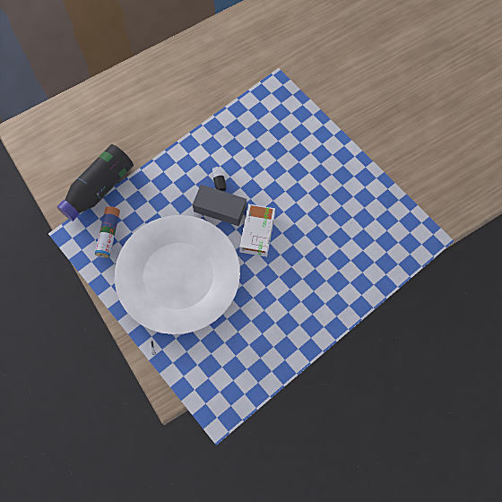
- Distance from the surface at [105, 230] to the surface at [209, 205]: 148 mm
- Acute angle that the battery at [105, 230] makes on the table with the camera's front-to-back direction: 8 deg
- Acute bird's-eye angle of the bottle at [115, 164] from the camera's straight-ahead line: 39 deg
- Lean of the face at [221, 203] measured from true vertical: 90 deg
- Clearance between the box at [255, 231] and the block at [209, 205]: 5 mm
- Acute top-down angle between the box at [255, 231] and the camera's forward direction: 11 deg
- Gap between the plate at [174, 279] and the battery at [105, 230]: 14 mm
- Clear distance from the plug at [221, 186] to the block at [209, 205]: 5 mm
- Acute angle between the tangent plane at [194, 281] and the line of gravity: 90 deg
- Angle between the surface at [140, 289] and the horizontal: 24 deg
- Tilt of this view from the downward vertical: 20 deg
